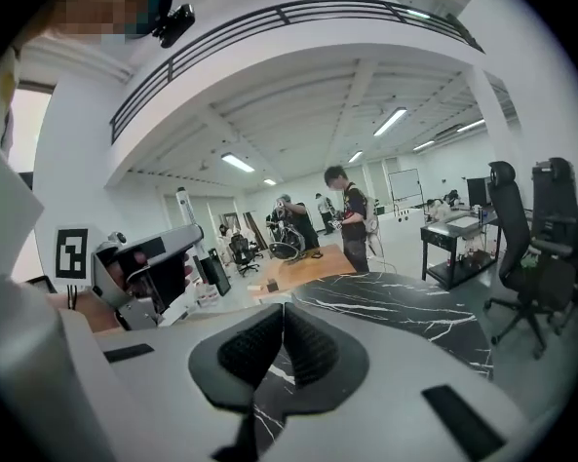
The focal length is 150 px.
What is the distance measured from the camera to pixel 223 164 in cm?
332.4

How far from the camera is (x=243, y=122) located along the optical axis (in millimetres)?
2001

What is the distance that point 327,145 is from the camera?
12.875 feet

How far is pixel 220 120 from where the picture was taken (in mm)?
1700

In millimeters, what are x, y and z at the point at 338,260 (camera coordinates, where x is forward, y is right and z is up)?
(1607, 560, -333)

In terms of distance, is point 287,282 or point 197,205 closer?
point 287,282

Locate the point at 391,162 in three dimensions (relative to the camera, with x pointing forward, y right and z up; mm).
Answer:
(5317, 4394, 2930)

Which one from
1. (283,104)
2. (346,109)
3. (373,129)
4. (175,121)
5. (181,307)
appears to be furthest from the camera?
(373,129)

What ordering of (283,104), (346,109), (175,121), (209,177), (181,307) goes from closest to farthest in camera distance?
(175,121) → (283,104) → (346,109) → (181,307) → (209,177)

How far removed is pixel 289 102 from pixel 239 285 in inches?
158.48

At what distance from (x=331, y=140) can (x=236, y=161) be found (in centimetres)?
266.7

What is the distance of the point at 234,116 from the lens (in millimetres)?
1789

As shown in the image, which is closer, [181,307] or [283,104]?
[283,104]

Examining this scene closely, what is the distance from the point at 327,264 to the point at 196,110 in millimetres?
2228

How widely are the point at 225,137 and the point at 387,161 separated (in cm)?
633.7

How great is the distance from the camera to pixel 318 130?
2897mm

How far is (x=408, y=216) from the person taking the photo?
3.412 m

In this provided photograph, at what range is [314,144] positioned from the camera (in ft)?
12.122

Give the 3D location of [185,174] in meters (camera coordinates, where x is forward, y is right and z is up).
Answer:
(3.087, -2.563, 1.406)

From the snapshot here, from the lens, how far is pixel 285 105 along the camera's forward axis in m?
1.857

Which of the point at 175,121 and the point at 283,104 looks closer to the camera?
the point at 175,121

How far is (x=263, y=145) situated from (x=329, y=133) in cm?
163.2

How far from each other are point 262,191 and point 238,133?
358.5 centimetres
